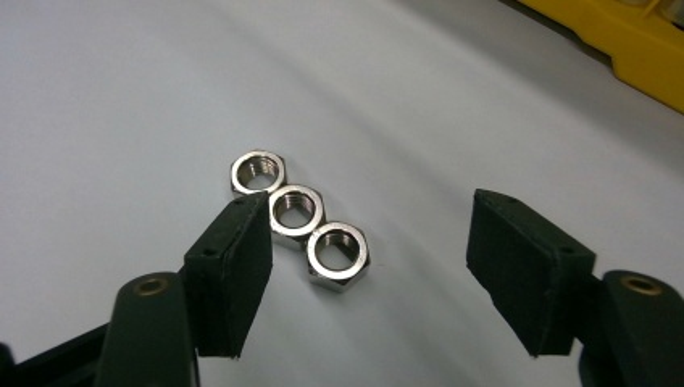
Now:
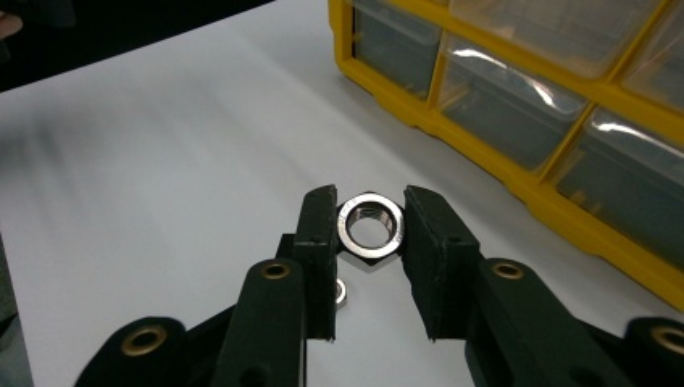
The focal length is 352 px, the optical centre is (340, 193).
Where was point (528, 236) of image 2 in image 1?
[619, 108]
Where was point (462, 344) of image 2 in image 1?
hidden
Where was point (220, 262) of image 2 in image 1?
[75, 172]
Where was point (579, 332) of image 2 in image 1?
on the gripper
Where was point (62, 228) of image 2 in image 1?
out of view
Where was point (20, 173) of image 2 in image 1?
out of view
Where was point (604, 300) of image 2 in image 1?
out of view
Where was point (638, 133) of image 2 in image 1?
out of view
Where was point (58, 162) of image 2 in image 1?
out of view
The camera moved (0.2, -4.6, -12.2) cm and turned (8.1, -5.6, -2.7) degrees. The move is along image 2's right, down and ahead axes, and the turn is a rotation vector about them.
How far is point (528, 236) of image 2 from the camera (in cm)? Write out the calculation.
Same point in image 1: (619, 108)
Lens distortion: small
Corrected for the turn = (619, 108) rotated by (-8.1, 5.6, 2.7) degrees = (675, 169)
Shift in x = 675 - 528 = 147 px
Pixels from centre = 675 - 340 = 335 px
Depth = (focal length × move right - pixels from centre × move ahead) / shift = (352 × 0.2 - 335 × (-12.2)) / 147 = (70.4 - (-4087)) / 147 = 4157.4 / 147 = 28.3 cm
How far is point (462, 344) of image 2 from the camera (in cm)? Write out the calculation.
Same point in image 1: hidden, so can't triangulate
Depth ≈ 23.1 cm
